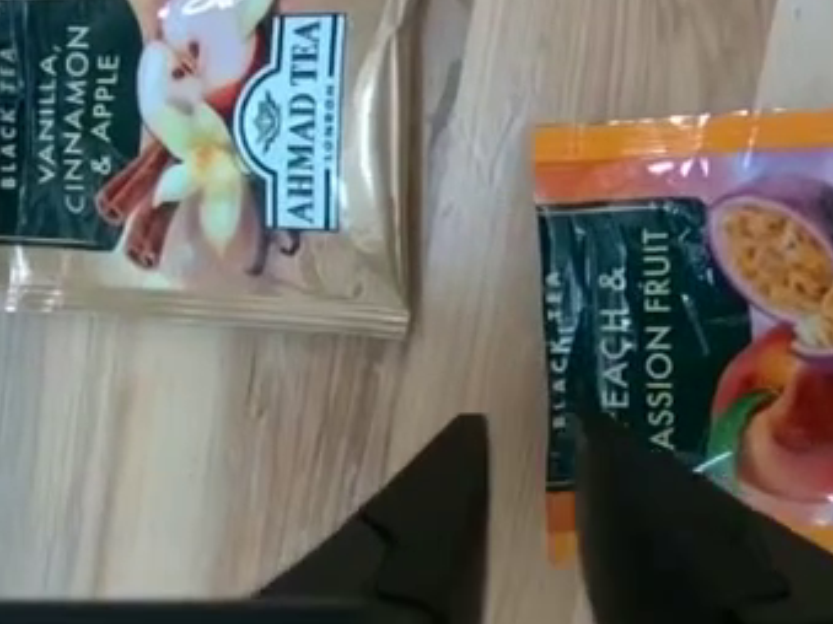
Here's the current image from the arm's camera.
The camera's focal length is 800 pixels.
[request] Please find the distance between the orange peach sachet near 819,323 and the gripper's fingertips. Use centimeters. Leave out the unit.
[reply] 4.3
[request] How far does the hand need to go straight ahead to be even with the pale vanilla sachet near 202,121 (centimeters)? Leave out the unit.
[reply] 3.1
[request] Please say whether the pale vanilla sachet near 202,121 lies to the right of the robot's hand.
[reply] No
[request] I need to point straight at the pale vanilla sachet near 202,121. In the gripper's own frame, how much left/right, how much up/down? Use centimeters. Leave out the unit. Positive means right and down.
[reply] (-5.1, -4.1)
